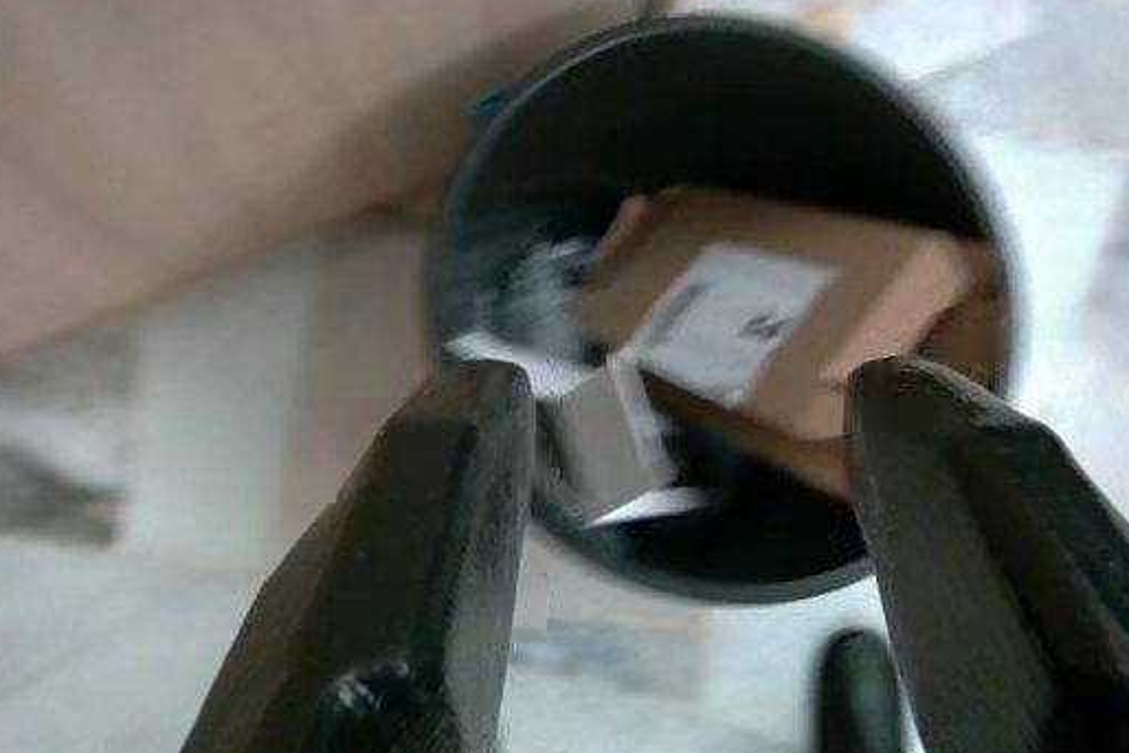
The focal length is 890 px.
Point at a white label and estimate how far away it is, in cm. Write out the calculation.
Position in the image: (717, 326)
Edge pixels: (676, 383), (770, 253)
Span in the image = sqrt((770 - 676)^2 + (383 - 253)^2) = 160 px
Actual span: about 9.5 cm
Depth = focal length * actual span / span in the image = 890 * 9.5 / 160 = 52.8 cm
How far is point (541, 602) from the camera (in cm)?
63.6
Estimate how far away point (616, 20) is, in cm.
53.0
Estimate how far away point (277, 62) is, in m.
0.40
